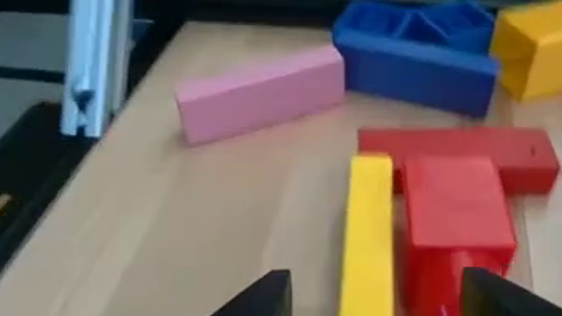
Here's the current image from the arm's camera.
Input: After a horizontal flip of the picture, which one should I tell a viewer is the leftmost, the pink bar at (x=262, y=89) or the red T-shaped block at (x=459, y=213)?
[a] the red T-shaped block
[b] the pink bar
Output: [a] the red T-shaped block
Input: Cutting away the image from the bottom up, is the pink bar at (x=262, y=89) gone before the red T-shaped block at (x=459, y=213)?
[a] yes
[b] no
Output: [b] no
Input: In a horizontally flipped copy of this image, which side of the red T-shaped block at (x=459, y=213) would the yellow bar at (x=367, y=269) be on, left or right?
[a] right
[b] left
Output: [a] right
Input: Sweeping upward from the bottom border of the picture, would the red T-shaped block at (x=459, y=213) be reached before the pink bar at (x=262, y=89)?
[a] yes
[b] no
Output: [a] yes
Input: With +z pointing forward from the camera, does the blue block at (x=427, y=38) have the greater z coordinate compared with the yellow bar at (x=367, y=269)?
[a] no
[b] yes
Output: [b] yes
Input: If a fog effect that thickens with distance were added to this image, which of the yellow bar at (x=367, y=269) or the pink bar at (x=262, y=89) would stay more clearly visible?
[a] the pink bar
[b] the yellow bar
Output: [b] the yellow bar
